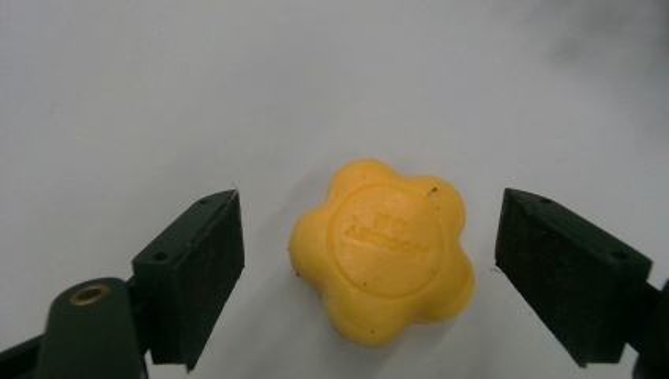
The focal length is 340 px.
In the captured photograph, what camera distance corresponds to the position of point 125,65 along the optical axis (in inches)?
7.32

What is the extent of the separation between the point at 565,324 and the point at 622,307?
0.50 inches

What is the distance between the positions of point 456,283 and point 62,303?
10.2cm

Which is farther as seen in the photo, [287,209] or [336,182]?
[287,209]

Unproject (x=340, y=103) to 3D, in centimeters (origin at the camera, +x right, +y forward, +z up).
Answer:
(0.3, 17.5, 4.4)

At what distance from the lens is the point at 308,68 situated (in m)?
0.184

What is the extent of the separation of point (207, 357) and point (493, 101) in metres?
0.176

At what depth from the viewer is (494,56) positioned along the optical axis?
187mm

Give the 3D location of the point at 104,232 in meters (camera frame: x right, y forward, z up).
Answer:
(-0.101, 0.150, -0.019)

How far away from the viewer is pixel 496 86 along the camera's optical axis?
179mm

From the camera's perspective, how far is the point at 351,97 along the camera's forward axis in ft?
0.580

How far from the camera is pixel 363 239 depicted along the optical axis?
0.376ft

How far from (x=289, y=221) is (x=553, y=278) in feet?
0.334

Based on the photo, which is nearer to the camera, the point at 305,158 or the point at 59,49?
the point at 305,158

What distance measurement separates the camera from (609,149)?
16.5 cm

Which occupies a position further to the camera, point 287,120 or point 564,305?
point 287,120

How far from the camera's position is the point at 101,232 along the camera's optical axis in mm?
150

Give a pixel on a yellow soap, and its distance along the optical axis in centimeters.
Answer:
[382,251], 11.3 centimeters
